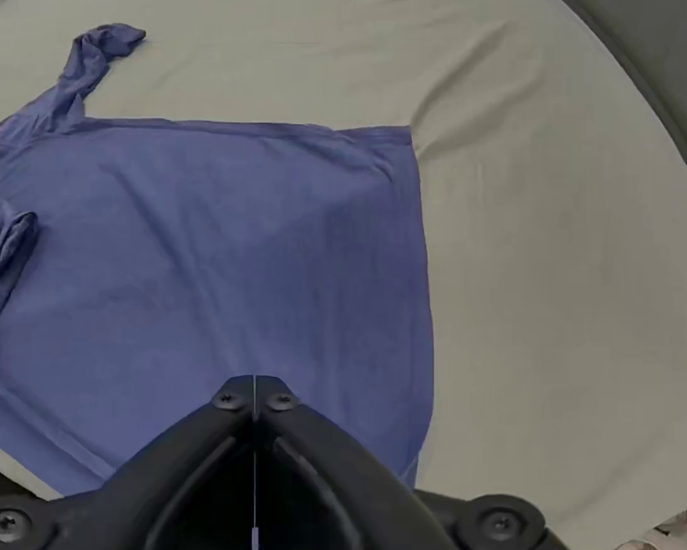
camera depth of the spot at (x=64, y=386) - 20cm
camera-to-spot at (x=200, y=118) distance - 33cm
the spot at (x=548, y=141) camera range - 39cm
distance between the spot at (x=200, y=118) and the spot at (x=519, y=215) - 35cm
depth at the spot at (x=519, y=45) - 50cm
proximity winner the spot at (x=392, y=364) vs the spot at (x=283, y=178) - the spot at (x=392, y=364)
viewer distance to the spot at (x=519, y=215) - 33cm
